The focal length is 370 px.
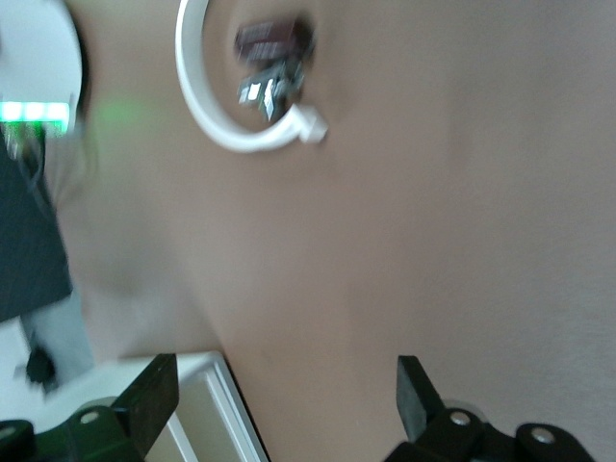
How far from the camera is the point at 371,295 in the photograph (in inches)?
12.80

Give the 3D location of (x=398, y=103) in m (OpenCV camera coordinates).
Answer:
(0.063, -0.094, 0.265)

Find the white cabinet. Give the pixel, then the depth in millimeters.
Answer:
(217, 409), 490 millimeters

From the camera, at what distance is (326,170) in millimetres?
315

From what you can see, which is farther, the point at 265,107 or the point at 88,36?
the point at 88,36

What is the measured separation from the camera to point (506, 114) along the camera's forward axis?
22.8 cm

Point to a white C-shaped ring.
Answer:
(207, 124)

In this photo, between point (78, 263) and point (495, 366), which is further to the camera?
point (78, 263)

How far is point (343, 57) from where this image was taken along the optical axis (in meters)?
0.279

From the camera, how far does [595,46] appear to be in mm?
197

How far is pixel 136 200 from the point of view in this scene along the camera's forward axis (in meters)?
0.502

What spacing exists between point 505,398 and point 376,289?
126 mm

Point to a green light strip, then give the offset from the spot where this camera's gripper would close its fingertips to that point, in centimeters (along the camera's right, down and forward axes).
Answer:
(34,110), offset (-34.2, -22.1, 30.6)

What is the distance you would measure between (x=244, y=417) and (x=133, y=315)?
0.261m

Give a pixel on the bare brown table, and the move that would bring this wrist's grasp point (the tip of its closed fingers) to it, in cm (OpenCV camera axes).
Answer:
(444, 211), offset (10.6, -7.9, 10.3)

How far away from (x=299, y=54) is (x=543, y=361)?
11.20 inches

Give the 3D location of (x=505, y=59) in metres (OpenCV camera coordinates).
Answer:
(0.116, -0.105, 0.221)

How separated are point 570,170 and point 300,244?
0.218 m

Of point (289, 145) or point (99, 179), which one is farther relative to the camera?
point (99, 179)

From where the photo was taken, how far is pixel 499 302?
0.862 feet

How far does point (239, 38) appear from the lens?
0.297 metres
